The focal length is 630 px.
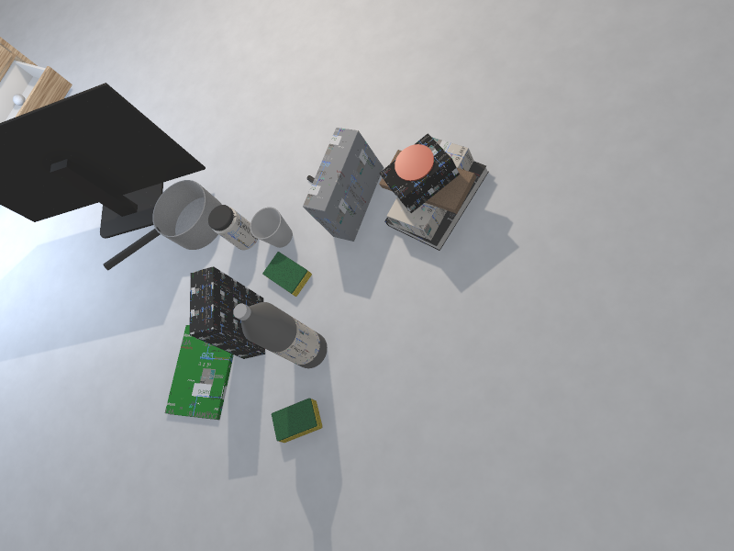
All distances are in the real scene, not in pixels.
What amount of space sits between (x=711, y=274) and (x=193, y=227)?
47.71 inches

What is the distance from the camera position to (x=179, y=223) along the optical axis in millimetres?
1802

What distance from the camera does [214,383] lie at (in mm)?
1554

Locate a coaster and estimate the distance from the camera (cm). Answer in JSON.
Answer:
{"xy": [414, 163], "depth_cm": 136.5}

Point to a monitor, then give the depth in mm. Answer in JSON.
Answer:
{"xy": [89, 161], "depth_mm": 1670}

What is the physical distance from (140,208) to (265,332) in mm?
824

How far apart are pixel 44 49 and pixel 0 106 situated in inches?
11.76

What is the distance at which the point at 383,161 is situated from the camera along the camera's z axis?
1620mm

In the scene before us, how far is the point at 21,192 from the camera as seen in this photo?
178.0 centimetres

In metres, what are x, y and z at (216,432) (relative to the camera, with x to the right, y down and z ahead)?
(-0.361, 0.376, 1.519)

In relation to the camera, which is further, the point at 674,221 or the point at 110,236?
the point at 110,236

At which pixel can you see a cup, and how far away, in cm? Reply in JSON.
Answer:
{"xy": [269, 225], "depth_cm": 164.4}

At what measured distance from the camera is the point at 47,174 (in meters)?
1.712

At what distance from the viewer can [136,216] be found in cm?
186.9

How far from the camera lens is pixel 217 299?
4.592 feet

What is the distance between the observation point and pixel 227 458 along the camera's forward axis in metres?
1.482

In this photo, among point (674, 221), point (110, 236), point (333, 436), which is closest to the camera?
point (674, 221)

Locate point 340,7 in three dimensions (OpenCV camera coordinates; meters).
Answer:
(-0.078, -0.794, 1.875)

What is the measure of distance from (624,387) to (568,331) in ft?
0.499

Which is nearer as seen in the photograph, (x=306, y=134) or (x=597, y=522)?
(x=597, y=522)

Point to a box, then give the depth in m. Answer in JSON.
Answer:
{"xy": [217, 311], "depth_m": 1.388}
